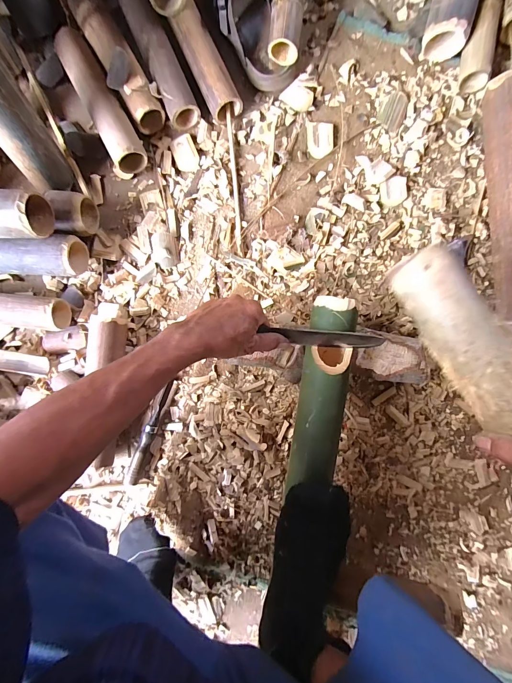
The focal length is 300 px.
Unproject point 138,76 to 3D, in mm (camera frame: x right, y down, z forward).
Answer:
(-190, -426, 487)

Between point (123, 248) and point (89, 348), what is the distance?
18.7 centimetres

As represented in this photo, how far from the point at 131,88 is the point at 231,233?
0.899ft

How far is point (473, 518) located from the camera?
20.29 inches

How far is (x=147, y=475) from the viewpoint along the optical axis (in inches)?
21.20

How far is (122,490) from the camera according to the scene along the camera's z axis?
0.538m

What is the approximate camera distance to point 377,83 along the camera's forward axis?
527 millimetres

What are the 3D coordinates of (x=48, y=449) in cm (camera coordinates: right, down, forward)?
(-16.8, 8.7, 24.5)

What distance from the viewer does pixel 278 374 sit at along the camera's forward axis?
53.2 centimetres

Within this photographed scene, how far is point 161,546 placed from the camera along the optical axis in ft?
1.670

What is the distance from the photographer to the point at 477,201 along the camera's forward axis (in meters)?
0.516

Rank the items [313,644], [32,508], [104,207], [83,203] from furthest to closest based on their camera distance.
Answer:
[104,207], [83,203], [313,644], [32,508]

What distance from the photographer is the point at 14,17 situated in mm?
515

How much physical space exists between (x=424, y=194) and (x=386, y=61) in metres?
0.241

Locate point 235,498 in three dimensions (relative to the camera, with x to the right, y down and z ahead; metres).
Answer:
(-0.036, 0.273, 0.527)

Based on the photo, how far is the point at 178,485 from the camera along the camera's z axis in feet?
1.685

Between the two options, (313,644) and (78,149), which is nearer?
(313,644)

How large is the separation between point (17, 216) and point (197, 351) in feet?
1.071

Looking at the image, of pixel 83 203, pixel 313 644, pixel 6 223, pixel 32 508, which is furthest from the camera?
pixel 83 203

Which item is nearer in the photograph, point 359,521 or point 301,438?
point 301,438

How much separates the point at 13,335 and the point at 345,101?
719 millimetres

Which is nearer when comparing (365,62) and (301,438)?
(301,438)

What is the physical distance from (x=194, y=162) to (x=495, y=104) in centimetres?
49.2
